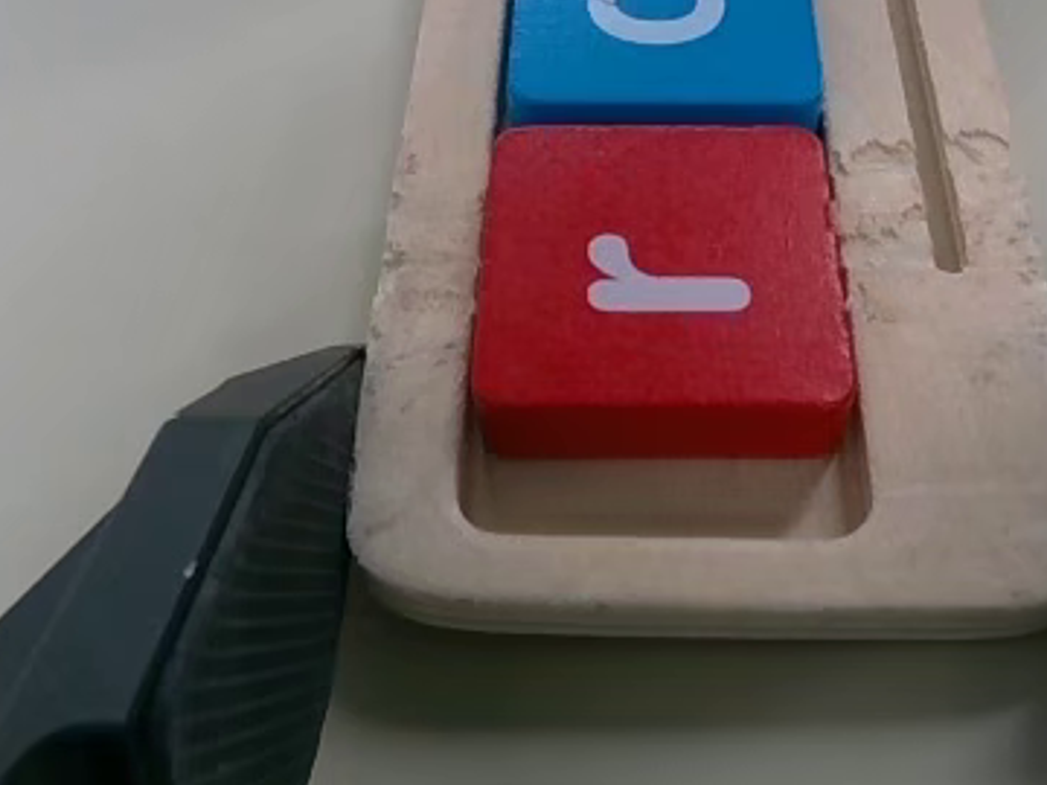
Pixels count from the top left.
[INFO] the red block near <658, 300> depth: 10.2 centimeters
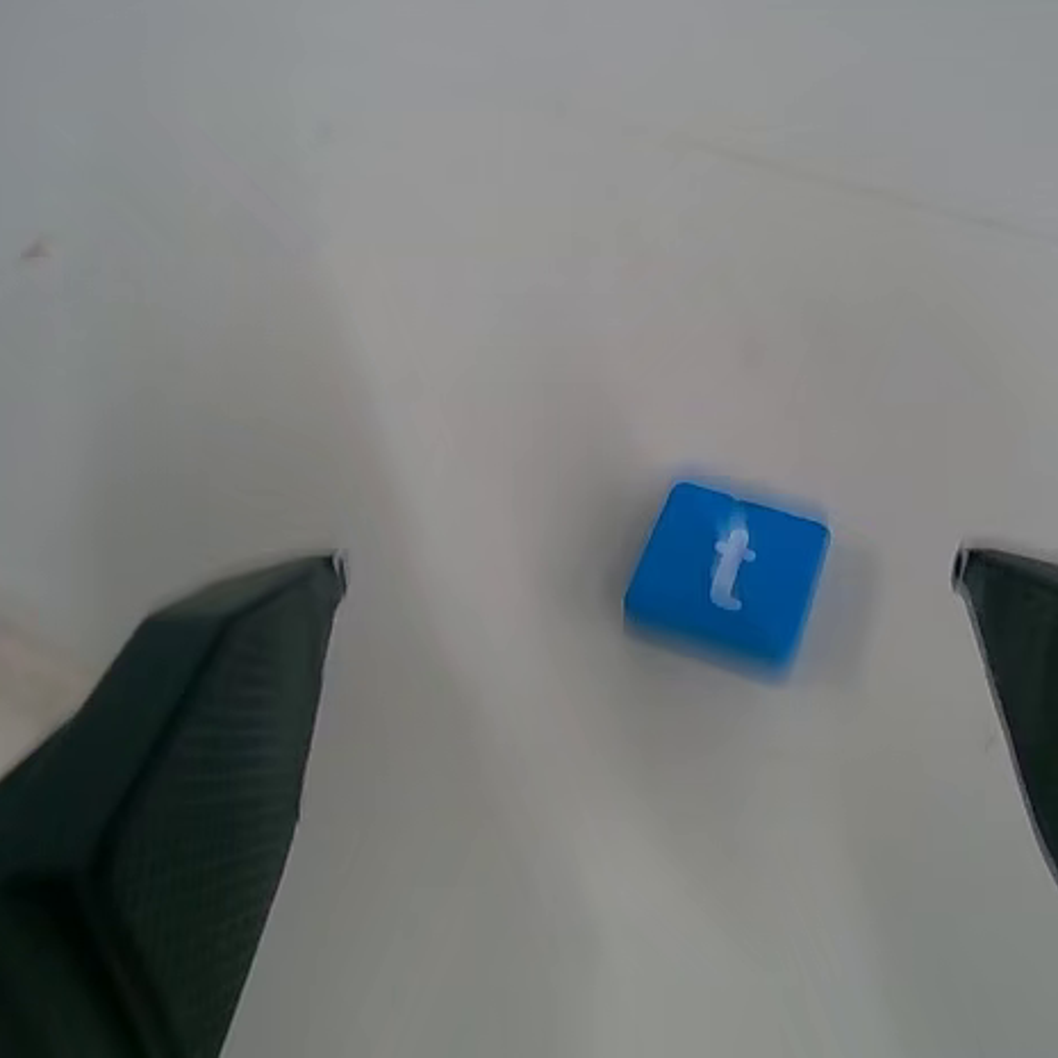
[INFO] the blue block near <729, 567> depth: 17.1 centimeters
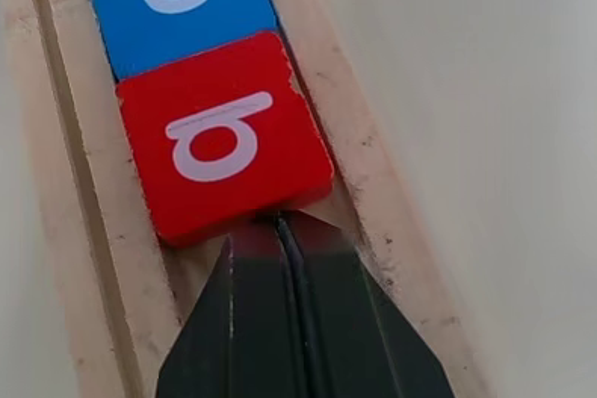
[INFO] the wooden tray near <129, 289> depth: 10.2 centimeters
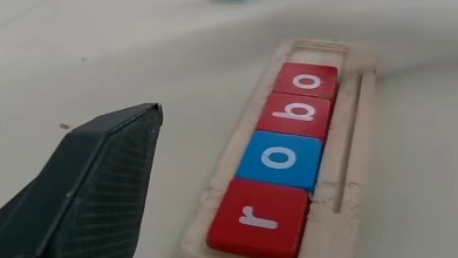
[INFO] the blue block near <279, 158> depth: 19.7 centimeters
